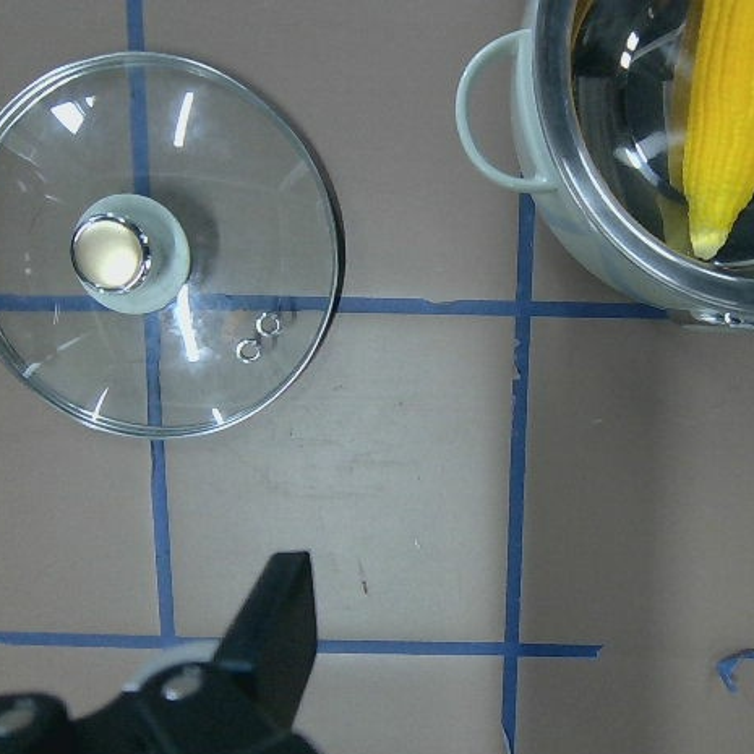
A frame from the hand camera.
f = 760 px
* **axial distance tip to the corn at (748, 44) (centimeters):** 25
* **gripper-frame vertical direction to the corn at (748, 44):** up
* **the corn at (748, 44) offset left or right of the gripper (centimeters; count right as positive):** 11
